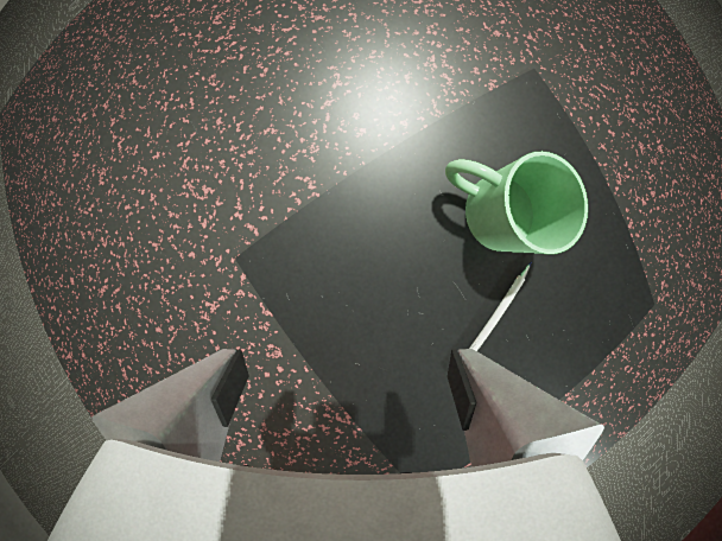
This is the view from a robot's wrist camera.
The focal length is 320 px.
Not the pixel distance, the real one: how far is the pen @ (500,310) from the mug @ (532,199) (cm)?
approximately 11 cm

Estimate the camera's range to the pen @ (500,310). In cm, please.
approximately 29 cm

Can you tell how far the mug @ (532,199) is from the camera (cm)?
approximately 28 cm

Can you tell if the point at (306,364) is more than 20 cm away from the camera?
yes

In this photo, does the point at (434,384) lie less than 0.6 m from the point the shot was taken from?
yes

